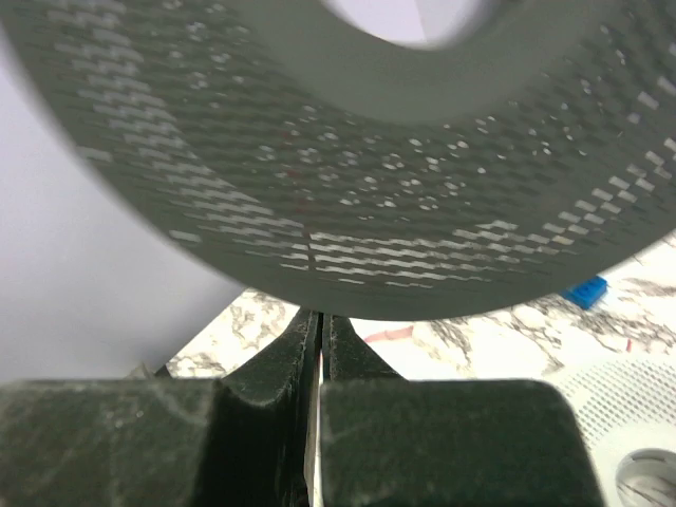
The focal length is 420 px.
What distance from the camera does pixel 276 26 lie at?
0.09 meters

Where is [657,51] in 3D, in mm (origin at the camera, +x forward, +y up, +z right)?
(86, 43, 67)

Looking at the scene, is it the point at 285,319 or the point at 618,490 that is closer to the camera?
the point at 618,490

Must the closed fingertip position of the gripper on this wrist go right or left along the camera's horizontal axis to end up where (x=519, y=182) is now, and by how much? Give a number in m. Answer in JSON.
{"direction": "right", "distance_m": 0.048}

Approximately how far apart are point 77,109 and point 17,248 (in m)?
0.55

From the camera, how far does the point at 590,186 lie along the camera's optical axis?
0.10 metres

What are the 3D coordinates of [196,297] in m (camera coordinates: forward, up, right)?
(0.682, -0.068, -0.237)

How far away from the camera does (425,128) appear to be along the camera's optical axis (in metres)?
0.09

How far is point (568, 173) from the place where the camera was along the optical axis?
96mm

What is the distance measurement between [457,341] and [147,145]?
429 millimetres

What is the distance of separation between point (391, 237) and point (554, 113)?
46mm

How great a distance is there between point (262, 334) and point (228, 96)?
541 mm

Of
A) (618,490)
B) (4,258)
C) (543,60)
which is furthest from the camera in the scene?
(4,258)

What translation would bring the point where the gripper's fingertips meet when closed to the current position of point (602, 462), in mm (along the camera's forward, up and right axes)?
(136, -124, 188)

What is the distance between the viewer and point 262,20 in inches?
3.40

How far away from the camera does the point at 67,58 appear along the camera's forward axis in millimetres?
84

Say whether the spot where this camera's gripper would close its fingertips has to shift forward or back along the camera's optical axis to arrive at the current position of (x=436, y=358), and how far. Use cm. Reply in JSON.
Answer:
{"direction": "forward", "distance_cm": 31.3}

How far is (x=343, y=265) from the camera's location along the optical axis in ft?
0.35

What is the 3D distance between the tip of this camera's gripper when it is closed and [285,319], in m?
0.46

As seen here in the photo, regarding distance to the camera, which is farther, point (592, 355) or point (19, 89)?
point (19, 89)

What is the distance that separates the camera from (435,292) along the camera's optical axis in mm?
111

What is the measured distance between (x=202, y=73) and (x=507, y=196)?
0.07 m

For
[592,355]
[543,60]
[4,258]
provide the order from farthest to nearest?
[4,258], [592,355], [543,60]

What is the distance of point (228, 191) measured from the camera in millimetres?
98

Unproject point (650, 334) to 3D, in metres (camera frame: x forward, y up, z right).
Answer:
(0.386, -0.074, 0.291)

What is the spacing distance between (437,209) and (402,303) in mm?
28

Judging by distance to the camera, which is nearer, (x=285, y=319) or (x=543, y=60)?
(x=543, y=60)
